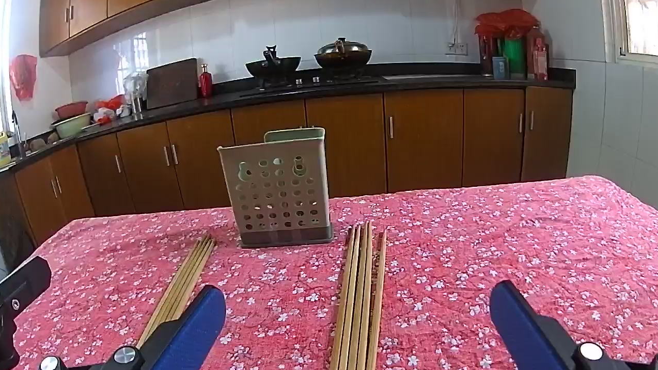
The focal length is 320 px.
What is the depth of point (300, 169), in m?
0.38
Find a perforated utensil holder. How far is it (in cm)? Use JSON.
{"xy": [277, 179], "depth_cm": 38.2}
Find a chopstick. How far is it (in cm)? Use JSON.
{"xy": [380, 270], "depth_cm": 35.1}
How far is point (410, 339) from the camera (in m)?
0.25
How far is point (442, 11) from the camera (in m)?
1.85
